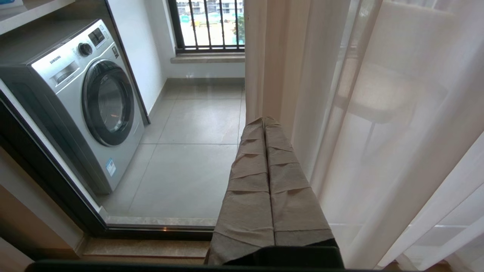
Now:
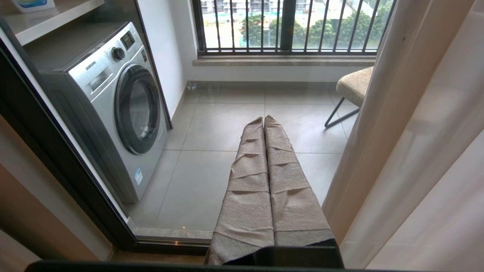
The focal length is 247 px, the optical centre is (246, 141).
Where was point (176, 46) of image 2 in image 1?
[154, 44]
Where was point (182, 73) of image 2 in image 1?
[160, 70]
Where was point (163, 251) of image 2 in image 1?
[132, 237]
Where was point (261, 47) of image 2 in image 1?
[237, 44]
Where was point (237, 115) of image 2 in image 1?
[215, 109]
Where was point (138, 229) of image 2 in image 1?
[110, 218]
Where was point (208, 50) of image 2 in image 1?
[186, 48]
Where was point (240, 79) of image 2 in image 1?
[218, 75]
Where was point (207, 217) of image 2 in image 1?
[177, 206]
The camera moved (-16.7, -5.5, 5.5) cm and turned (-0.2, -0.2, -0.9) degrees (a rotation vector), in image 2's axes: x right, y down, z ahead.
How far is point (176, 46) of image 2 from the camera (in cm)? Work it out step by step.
Same point in image 1: (154, 44)
Lens distortion: small
With the camera's turn undone = (154, 44) rotated by (0.2, 0.2, 0.9) degrees = (156, 42)
Parallax in x = 156 − 176 = -20 px
Pixels from centre = 156 − 246 = -90 px
Depth = (focal length × move right − pixels from centre × move ahead) ÷ parallax = (247 × (-16.7) − (-90) × 5.5) ÷ (-20) = (-4124.9 − (-495)) ÷ (-20) = -3629.9 ÷ (-20) = 181.5 cm
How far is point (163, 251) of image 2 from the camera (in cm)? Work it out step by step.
Same point in image 1: (132, 237)
Lens distortion: small
With the camera's turn undone = (132, 237) rotated by (0.2, 0.2, 0.9) degrees = (132, 234)
Parallax in x = 132 − 163 = -31 px
Pixels from centre = 132 − 246 = -114 px
Depth = (focal length × move right − pixels from centre × move ahead) ÷ parallax = (247 × (-16.7) − (-114) × 5.5) ÷ (-31) = (-4124.9 − (-627)) ÷ (-31) = -3497.9 ÷ (-31) = 112.8 cm
